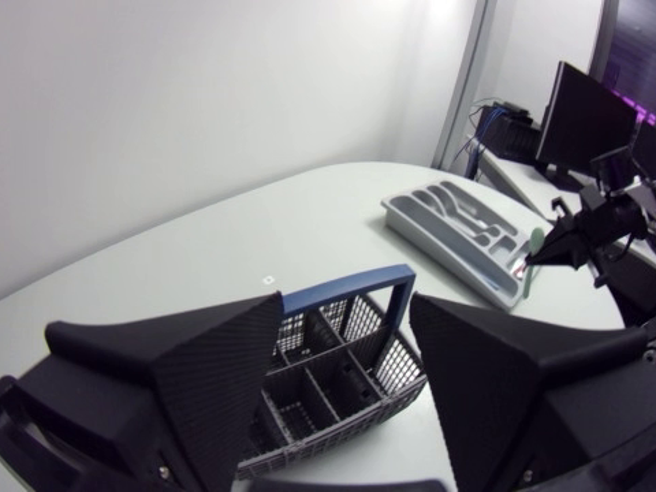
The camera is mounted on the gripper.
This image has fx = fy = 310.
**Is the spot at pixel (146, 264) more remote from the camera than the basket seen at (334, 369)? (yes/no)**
yes

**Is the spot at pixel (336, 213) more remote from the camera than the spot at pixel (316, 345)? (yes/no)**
yes

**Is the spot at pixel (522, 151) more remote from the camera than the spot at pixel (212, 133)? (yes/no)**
yes

